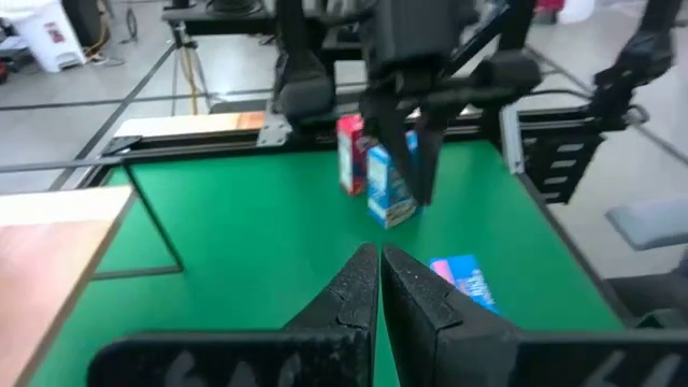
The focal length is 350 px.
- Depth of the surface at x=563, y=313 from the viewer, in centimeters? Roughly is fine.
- 40cm
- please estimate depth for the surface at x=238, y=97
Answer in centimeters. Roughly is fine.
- 282cm
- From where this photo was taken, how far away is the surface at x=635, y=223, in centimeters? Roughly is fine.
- 71cm
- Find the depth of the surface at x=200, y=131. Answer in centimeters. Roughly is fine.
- 71cm
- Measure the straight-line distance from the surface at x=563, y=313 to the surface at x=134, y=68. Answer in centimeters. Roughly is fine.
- 388cm
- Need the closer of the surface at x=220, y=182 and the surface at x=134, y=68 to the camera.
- The surface at x=220, y=182
